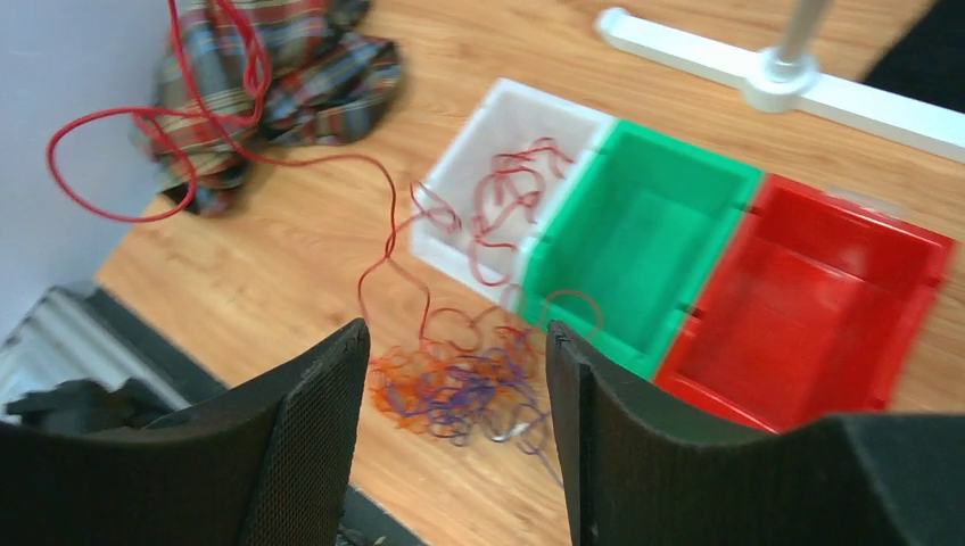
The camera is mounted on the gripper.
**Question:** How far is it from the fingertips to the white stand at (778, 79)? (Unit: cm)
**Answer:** From the fingertips, the distance to the white stand at (778, 79) comes to 44.0 cm.

